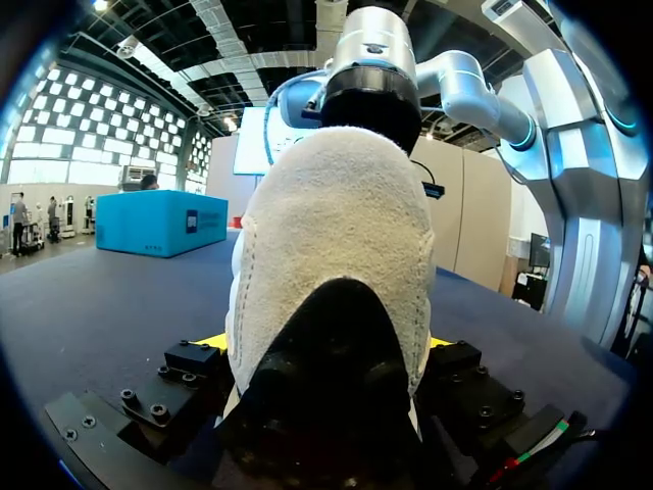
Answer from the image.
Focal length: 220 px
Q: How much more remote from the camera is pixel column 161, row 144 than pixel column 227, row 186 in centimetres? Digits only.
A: 202.6
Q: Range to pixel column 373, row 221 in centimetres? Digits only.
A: 6.1
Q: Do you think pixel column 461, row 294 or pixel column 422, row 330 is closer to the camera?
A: pixel column 422, row 330
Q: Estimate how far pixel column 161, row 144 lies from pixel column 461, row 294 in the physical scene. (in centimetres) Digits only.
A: 666.5
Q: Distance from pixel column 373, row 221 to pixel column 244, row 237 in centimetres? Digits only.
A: 4.0
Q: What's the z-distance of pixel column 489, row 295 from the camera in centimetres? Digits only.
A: 28.7
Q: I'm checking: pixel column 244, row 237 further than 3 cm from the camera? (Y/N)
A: Y.
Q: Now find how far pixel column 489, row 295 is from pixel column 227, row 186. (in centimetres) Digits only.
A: 232.7
